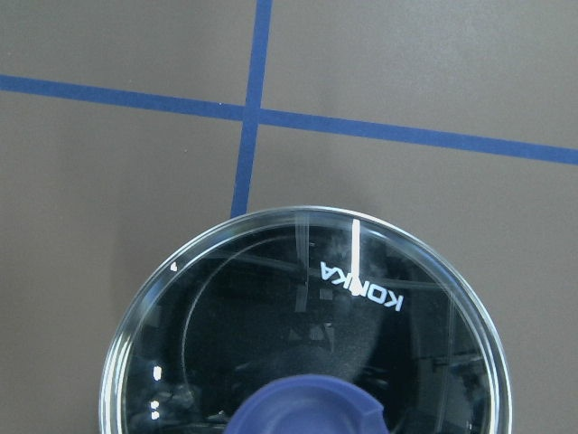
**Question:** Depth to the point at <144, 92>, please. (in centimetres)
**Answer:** approx. 27.4 cm

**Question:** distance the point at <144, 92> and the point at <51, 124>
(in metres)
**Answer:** approx. 0.064 m

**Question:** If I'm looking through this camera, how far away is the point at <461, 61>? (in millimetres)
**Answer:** approx. 275 mm

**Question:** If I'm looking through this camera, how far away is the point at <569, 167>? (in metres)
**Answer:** approx. 0.273 m

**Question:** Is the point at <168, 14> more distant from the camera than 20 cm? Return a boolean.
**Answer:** true

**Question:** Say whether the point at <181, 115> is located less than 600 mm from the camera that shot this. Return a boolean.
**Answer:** true

